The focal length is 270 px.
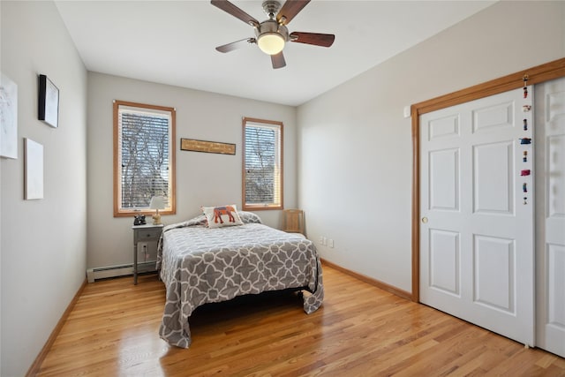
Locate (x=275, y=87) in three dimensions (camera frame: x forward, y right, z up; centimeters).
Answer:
(417, -10, 156)

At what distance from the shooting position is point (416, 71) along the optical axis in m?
2.93

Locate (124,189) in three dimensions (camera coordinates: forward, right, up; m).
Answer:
(3.82, -2.25, -0.01)

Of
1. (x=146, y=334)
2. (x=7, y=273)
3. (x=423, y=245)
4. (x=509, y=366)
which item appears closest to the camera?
(x=7, y=273)

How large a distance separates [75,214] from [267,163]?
2927 millimetres

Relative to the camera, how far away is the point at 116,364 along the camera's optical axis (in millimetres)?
1883

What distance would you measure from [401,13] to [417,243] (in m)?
2.25

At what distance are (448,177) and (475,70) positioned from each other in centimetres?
99

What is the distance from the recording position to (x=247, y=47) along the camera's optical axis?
2941 mm

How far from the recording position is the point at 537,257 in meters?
2.07

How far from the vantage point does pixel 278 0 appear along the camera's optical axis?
7.19 feet

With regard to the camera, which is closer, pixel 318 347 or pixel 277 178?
pixel 318 347

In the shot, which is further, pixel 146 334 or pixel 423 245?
pixel 423 245

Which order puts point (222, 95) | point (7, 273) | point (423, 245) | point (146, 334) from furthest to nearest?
point (222, 95), point (423, 245), point (146, 334), point (7, 273)

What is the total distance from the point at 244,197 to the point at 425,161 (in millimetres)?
2859

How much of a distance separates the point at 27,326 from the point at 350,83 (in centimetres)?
409

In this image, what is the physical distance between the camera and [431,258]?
2814mm

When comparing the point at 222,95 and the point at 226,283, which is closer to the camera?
the point at 226,283

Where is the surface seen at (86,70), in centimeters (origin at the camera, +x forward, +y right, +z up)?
(355, -258, 156)

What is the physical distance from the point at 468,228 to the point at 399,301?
1.08 meters

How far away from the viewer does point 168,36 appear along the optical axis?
2.75 meters

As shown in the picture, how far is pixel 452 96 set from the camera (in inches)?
101

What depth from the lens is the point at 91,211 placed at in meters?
3.60
